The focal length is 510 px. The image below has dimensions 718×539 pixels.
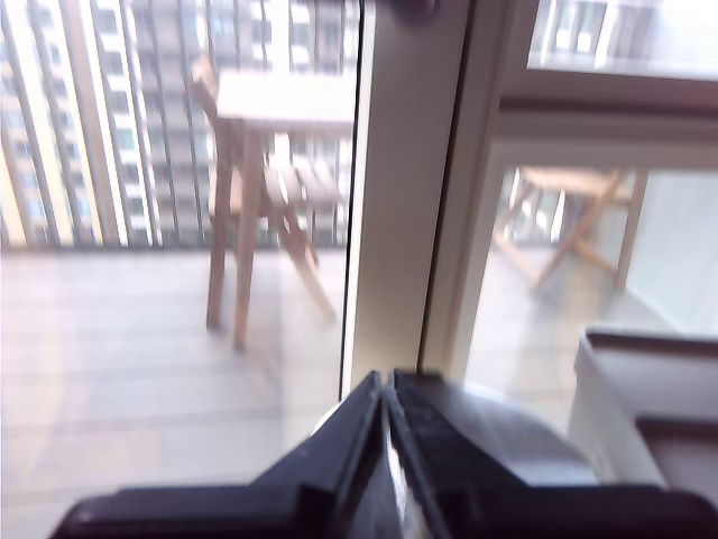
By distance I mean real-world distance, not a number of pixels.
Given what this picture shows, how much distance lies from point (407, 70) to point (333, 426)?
51.2 cm

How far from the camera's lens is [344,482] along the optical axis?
80 millimetres

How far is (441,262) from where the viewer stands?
66.3cm

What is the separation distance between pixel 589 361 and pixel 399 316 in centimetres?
24.5

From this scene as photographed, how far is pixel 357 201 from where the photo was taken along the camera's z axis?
61.6 cm

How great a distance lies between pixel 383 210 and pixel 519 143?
19.4cm

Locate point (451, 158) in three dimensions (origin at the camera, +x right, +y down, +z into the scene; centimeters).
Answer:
(9.4, -14.3, 60.1)

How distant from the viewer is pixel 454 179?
0.612 metres

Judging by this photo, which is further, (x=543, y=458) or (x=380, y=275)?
(x=380, y=275)

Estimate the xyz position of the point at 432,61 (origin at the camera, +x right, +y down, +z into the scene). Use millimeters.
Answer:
(65, -234, 544)

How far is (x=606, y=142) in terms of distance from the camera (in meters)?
0.657

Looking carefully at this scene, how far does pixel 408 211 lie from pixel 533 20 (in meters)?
0.259

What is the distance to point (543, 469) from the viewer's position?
49.4cm

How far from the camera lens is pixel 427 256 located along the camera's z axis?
2.151 feet

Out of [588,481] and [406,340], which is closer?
[588,481]

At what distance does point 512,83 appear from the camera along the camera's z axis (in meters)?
0.621

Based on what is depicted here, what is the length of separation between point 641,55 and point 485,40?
26.9cm

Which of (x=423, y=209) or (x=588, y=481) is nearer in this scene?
(x=588, y=481)

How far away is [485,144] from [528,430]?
32.7 centimetres

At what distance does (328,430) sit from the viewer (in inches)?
3.83

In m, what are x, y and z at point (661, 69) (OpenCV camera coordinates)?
(0.377, -0.275, 0.664)
